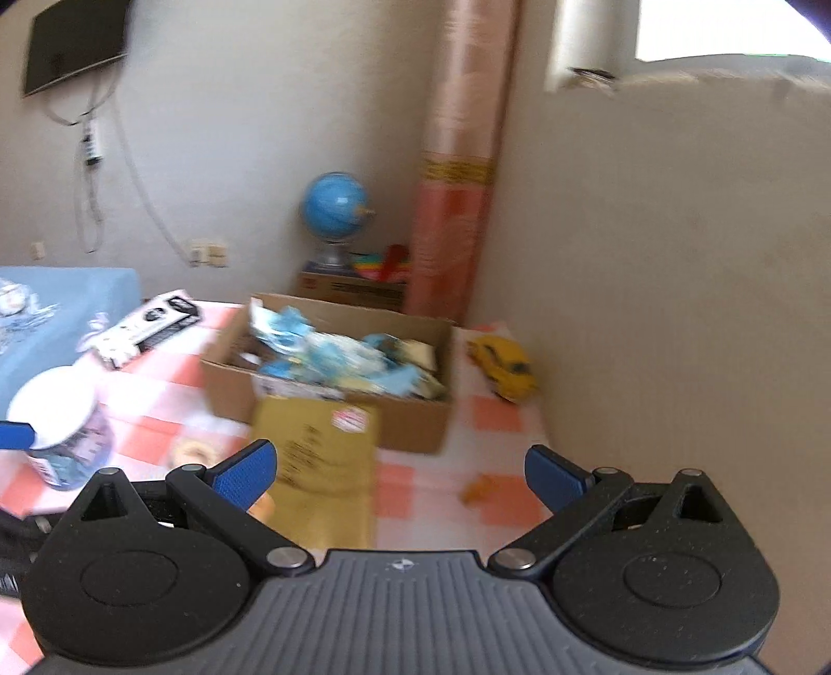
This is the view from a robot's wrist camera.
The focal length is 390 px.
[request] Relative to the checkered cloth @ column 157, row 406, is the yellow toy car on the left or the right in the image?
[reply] Right.
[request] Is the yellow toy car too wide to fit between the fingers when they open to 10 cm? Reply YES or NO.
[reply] NO.
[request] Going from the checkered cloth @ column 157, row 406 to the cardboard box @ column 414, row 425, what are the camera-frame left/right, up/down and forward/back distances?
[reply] Right 26.4 cm, then down 0.5 cm, then back 2.3 cm.
